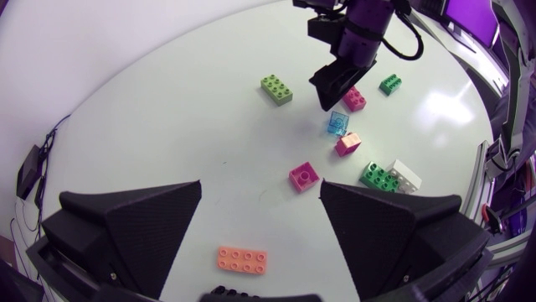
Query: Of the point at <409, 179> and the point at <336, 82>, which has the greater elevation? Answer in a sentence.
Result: It's the point at <336, 82>.
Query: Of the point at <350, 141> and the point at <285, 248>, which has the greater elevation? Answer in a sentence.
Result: It's the point at <350, 141>.
